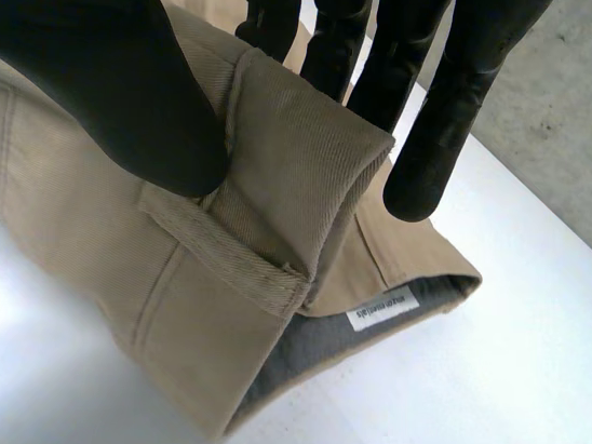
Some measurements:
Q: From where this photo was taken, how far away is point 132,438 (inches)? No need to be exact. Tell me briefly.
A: Looking through the camera, point 132,438 is about 7 in away.
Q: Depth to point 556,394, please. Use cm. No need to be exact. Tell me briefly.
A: Point 556,394 has a depth from the camera of 34 cm.
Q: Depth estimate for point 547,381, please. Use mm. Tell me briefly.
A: Measured from the camera, point 547,381 is 338 mm away.
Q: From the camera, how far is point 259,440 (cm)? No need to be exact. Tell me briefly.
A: The range from the camera to point 259,440 is 20 cm.
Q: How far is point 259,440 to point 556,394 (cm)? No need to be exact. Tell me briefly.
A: The estimated distance from point 556,394 to point 259,440 is 26 cm.
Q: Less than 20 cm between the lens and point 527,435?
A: Nope.
